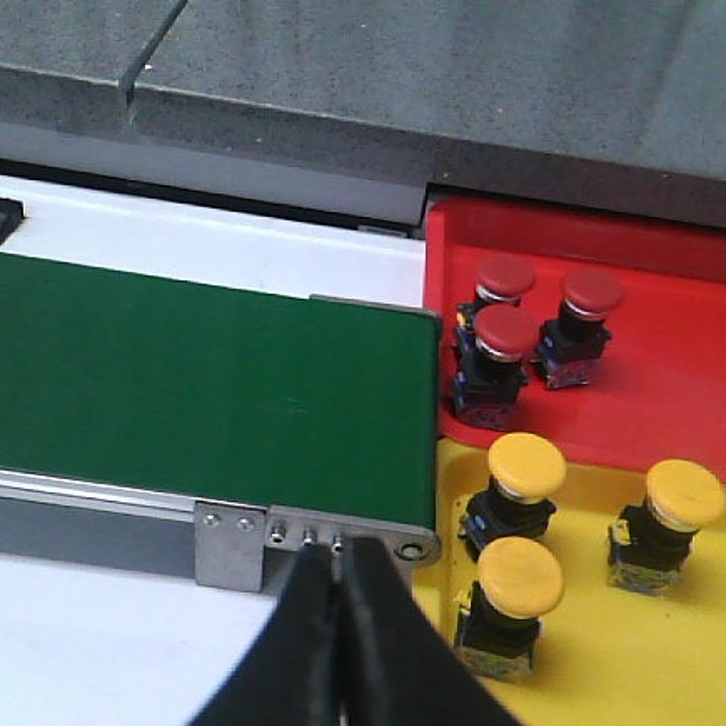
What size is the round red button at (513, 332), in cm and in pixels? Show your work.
True size ≈ 3.5 cm
Endpoints: (474, 332), (538, 332)
Size in pixels = 538 − 474 = 64 px
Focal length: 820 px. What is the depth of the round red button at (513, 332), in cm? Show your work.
Distance from the camera = focal length × true size ÷ size in pixels = 820 × 3.5 ÷ 64 = 44.8 cm
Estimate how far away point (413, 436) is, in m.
0.41
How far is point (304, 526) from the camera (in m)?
0.38
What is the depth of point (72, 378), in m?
0.41
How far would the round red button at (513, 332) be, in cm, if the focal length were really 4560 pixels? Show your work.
Distance from the camera = focal length × true size ÷ size in pixels = 4560 × 3.5 ÷ 64 = 249.4 cm
